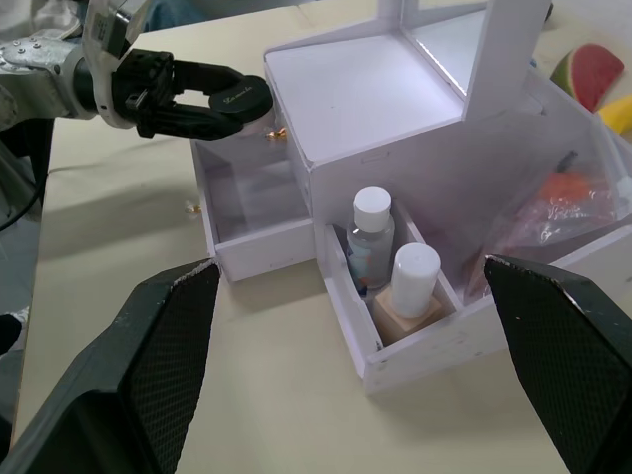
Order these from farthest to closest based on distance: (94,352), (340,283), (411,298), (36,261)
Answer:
(36,261) > (340,283) > (411,298) > (94,352)

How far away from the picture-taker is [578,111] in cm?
27.8

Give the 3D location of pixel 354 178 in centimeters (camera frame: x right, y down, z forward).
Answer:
(2.9, -4.3, 29.0)

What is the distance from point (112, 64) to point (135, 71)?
0.020m

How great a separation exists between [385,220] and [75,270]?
0.302m

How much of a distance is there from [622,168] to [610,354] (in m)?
0.239

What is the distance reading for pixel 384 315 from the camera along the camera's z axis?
26.2 cm

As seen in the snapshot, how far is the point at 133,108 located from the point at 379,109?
0.194 metres

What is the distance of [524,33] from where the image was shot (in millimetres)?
237

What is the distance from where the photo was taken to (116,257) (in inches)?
14.98

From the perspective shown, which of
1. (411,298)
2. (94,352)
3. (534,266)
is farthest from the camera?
(411,298)

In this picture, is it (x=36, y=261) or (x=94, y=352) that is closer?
(x=94, y=352)

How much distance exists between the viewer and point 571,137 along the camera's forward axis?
0.278m

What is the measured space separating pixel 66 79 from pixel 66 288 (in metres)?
0.185

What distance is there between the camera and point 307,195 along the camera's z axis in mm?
309

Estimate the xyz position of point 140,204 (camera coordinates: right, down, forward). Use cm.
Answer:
(-18.9, -3.5, 42.2)

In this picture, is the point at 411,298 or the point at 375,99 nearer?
the point at 411,298

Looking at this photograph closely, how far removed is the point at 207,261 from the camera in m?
0.097

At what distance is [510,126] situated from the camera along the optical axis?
29.3 centimetres

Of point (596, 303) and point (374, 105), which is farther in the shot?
point (374, 105)

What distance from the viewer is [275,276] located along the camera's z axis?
362mm

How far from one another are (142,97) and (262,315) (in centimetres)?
20.3

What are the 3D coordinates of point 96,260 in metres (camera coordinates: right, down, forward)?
(-0.214, 0.023, 0.380)
